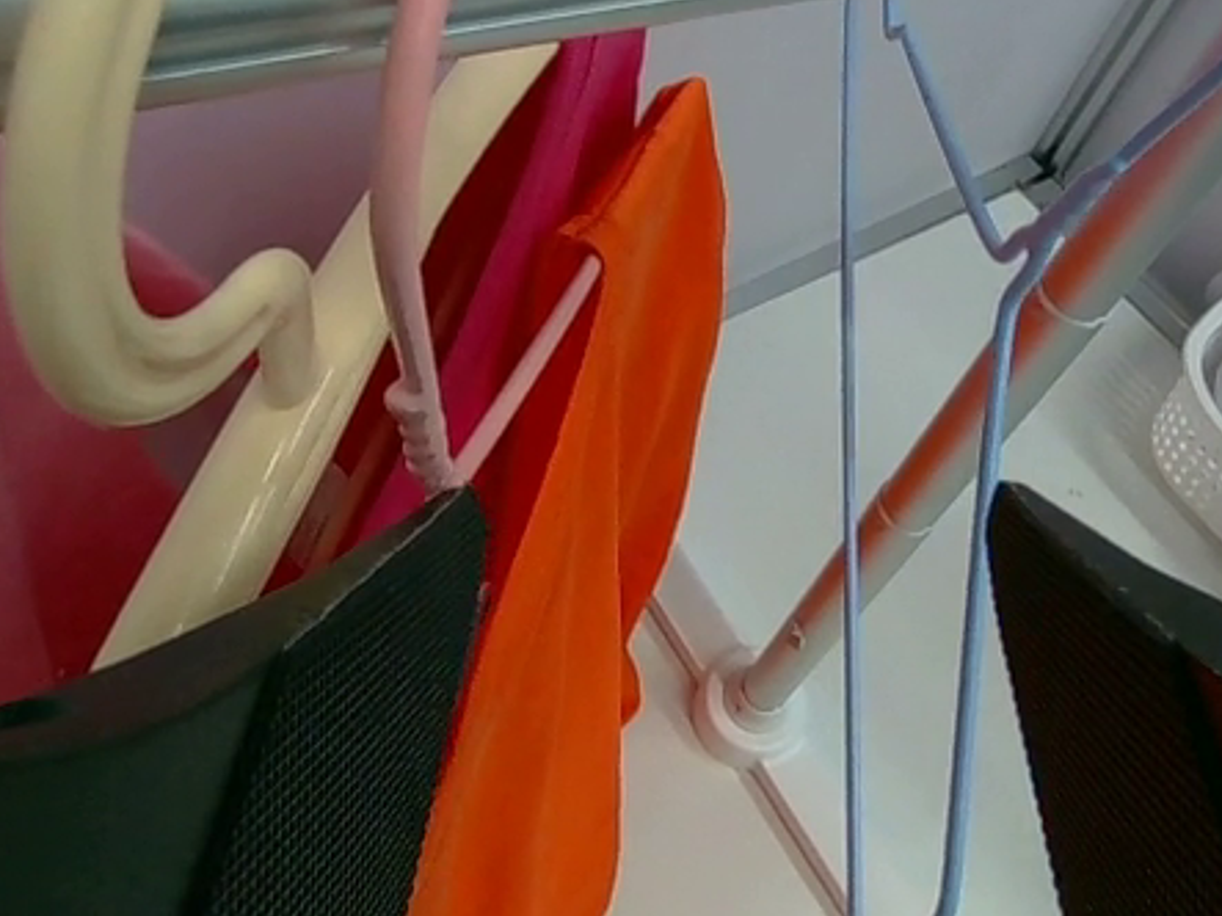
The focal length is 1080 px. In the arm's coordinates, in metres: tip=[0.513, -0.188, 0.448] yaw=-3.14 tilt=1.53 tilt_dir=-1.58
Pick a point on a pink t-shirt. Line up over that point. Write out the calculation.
Pink t-shirt: pixel (6, 514)
Spot straight below the gripper: (553, 902)
Error right in the image ≈ -0.159 m
Error up in the image ≈ 0.063 m
Image right, in the arm's axes = (cos(yaw), sin(yaw)) = (cos(-3.14), sin(-3.14)) = (-1.000, -0.002)
Image up, in the arm's axes = (-sin(yaw), cos(yaw)) = (0.002, -1.000)
Move = error right * image right + error up * image up = -0.159 * (-1.000, -0.002) + 0.063 * (0.002, -1.000) = (0.159, -0.063) m
New position = tip + move = (0.513, -0.188) + (0.159, -0.063) = (0.672, -0.251) m
Length of the move = sqrt(0.159^2 + (-0.063)^2) = 0.171 m
Lined up before moving (within 0.02 m)? 0.171 >= 0.02, so no
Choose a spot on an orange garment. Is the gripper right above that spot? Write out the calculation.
Orange garment: pixel (553, 486)
Spot straight below the gripper: (553, 902)
Error right in the image ≈ -0.023 m
Error up in the image ≈ 0.044 m
Image right, in the arm's axes = (cos(yaw), sin(yaw)) = (cos(-3.14), sin(-3.14)) = (-1.000, -0.002)
Image up, in the arm's axes = (-sin(yaw), cos(yaw)) = (0.002, -1.000)
Move = error right * image right + error up * image up = -0.023 * (-1.000, -0.002) + 0.044 * (0.002, -1.000) = (0.023, -0.044) m
New position = tip + move = (0.513, -0.188) + (0.023, -0.044) = (0.536, -0.232) m
Length of the move = sqrt(0.023^2 + (-0.044)^2) = 0.050 m
Lined up (within 0.02 m)? 0.050 >= 0.02, so no
